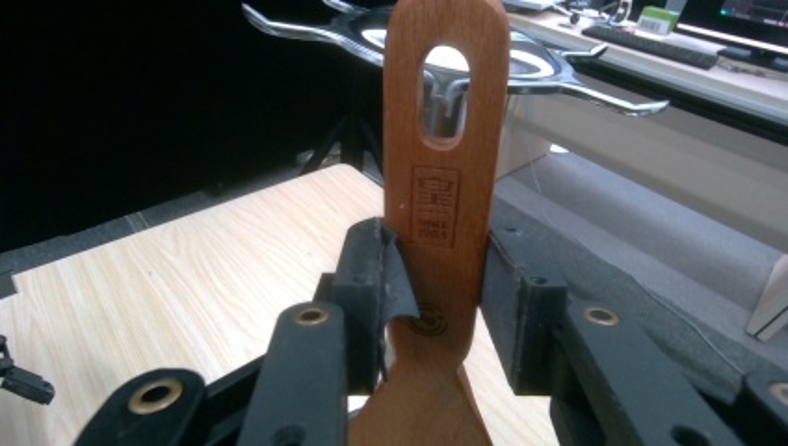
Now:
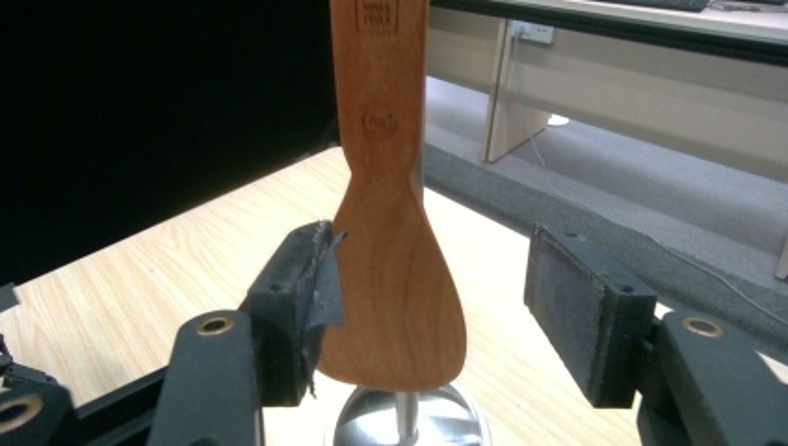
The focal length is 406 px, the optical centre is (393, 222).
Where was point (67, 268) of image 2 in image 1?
[67, 261]
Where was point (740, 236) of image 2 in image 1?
[718, 287]
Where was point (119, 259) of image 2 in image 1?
[119, 257]
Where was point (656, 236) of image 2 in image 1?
[639, 277]
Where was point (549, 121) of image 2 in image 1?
[551, 148]
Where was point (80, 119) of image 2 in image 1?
[91, 99]
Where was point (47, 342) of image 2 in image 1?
[41, 337]
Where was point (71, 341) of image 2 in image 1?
[65, 338]
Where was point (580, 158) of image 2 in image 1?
[576, 190]
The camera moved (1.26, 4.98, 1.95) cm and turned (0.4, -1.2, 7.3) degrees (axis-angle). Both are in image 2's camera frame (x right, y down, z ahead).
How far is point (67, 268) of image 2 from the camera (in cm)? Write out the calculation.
In image 1: (67, 261)
Lens distortion: small
With the camera's turn undone = (67, 261) rotated by (-0.4, 1.2, -7.3) degrees = (88, 303)
Shift in y = 303 - 268 = 35 px
Pixels from centre = 303 - 222 = 81 px
Depth = (focal length * move down - pixels from centre * move ahead) / shift = (406 * 4.98 - 81 * 1.95) / 35 = (2021.88 - 157.95) / 35 = 1863.93 / 35 = 53.3 cm
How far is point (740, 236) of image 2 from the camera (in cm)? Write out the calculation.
In image 1: (718, 287)
Lens distortion: small
With the camera's turn undone = (718, 287) rotated by (-0.4, 1.2, -7.3) degrees = (738, 248)
Shift in y = 248 - 236 = 12 px
Pixels from centre = 248 - 222 = 26 px
Depth = (focal length * move down - pixels from centre * move ahead) / shift = (406 * 4.98 - 26 * 1.95) / 12 = (2021.88 - 50.7) / 12 = 1971.18 / 12 = 164.3 cm
